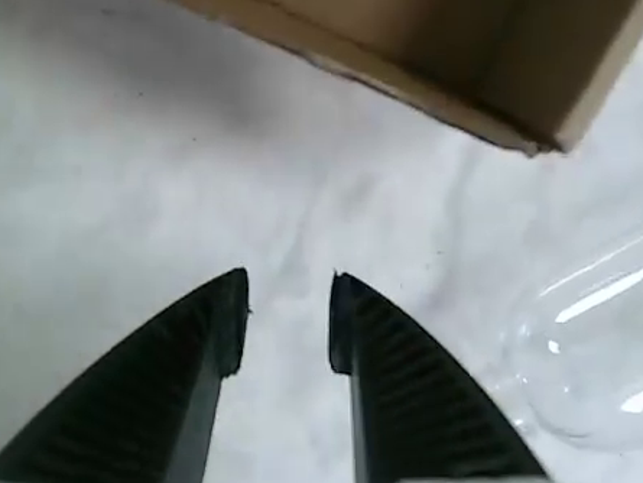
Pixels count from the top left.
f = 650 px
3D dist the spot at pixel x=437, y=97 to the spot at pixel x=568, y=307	83 millimetres
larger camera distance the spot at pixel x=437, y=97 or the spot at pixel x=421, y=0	the spot at pixel x=421, y=0
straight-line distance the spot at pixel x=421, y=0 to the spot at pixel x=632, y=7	60 millimetres
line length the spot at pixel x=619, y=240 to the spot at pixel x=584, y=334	26 millimetres
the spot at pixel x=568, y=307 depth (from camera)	170 millimetres
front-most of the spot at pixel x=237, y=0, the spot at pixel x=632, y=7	the spot at pixel x=632, y=7
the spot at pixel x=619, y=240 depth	164 millimetres
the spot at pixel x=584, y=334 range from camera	172 millimetres
